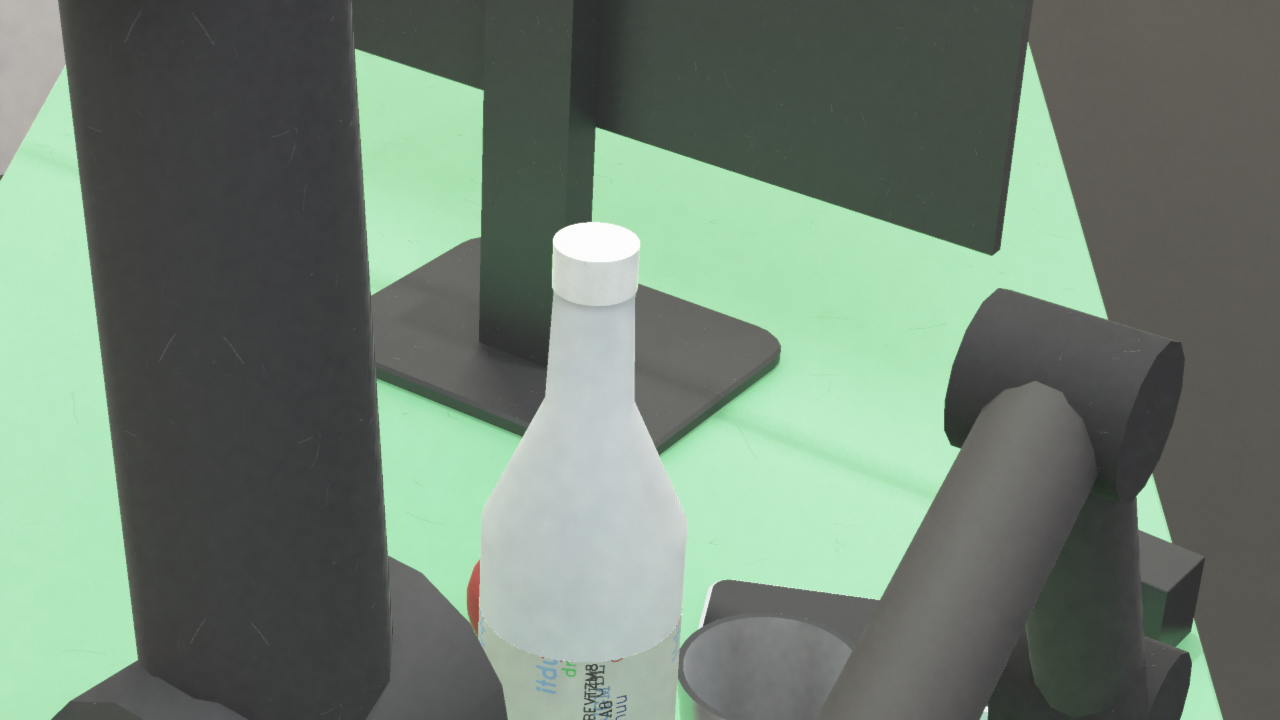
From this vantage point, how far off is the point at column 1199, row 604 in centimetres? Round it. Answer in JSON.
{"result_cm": 278}
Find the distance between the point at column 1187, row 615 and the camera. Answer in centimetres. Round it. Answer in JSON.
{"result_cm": 119}
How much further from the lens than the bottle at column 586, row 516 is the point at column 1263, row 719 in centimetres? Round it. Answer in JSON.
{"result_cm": 171}
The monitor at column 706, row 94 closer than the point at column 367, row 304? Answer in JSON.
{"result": false}
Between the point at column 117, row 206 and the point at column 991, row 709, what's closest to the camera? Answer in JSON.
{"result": "point at column 117, row 206"}
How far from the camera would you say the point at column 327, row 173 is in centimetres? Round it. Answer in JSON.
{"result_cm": 68}
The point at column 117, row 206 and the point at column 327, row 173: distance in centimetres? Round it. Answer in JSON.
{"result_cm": 6}
